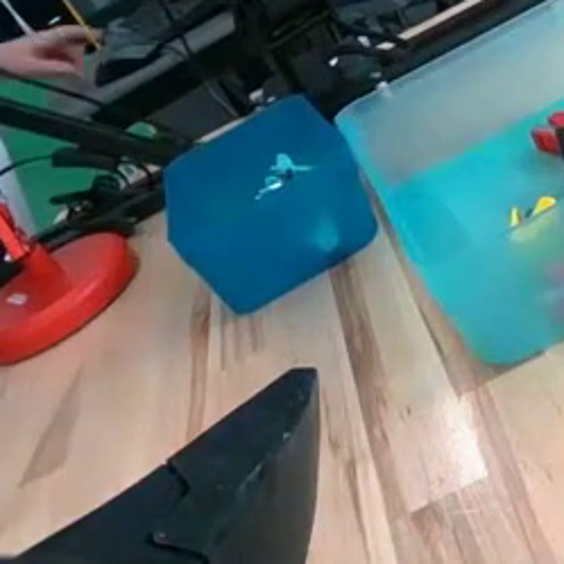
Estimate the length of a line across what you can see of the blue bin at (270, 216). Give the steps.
Physical size ≈ 12.2 cm
Opposite edges: (179, 255), (352, 156)
Size in pixels = sqrt((352 - 179)^2 + (255 - 156)^2) = 199 px
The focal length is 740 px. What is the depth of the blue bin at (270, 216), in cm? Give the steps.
Depth = focal length * physical size / size in pixels = 740 * 12.2 / 199 = 45.4 cm
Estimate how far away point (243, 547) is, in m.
0.067
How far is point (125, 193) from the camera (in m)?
0.763
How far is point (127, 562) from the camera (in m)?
0.056
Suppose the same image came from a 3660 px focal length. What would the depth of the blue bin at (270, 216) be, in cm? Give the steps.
Depth = focal length * physical size / size in pixels = 3660 * 12.2 / 199 = 224.4 cm
